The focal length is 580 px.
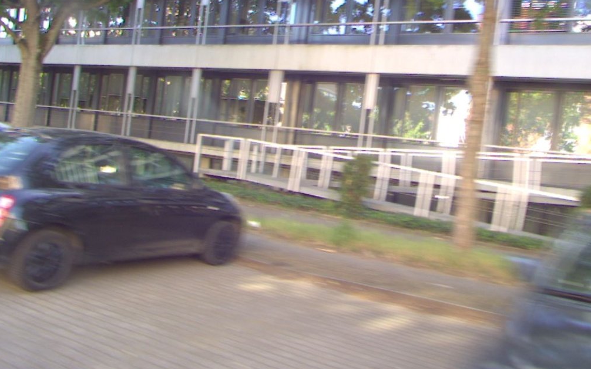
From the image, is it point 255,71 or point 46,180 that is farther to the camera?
point 255,71

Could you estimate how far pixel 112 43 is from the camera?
2781 centimetres

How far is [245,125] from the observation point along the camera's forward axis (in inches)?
850

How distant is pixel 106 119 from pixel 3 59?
7468 millimetres

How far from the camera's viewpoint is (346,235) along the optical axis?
9.36 m

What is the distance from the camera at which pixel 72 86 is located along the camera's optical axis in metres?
29.3

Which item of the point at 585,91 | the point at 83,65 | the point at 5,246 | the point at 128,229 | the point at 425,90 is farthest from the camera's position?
the point at 83,65

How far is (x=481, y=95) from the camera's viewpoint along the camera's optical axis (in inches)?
342

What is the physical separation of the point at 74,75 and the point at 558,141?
21.2 metres

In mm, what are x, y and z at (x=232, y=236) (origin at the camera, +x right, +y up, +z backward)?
(-813, -653, -7690)

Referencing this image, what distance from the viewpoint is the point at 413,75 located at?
58.7 ft

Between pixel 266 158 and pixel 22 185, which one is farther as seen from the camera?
pixel 266 158

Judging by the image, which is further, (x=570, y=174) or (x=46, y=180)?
(x=570, y=174)

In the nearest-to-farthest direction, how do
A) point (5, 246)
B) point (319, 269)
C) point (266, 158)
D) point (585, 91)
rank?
point (5, 246) < point (319, 269) < point (585, 91) < point (266, 158)

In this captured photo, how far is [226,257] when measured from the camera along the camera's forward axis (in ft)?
24.8

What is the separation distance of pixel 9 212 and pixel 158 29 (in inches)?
803

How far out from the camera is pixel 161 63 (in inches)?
948

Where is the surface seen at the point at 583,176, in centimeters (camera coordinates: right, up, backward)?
(826, 23, -1619)

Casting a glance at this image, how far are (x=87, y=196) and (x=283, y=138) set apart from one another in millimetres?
16202

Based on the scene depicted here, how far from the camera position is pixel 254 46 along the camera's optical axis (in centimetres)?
2319

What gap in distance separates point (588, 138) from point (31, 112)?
15.2 m

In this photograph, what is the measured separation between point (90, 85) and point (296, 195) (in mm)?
16816

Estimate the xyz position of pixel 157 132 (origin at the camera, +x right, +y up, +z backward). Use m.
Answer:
(-6.04, 2.19, -25.87)
